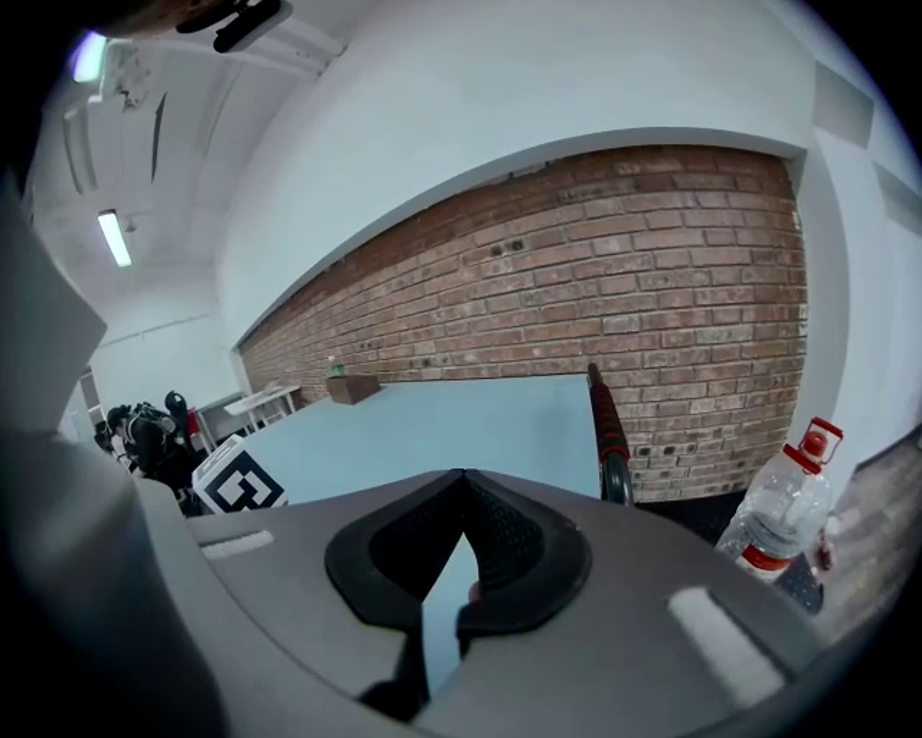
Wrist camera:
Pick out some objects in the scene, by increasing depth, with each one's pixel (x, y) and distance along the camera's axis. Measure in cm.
- white table: [540, 430]; 43.0 cm
- brown box: [343, 389]; 82.4 cm

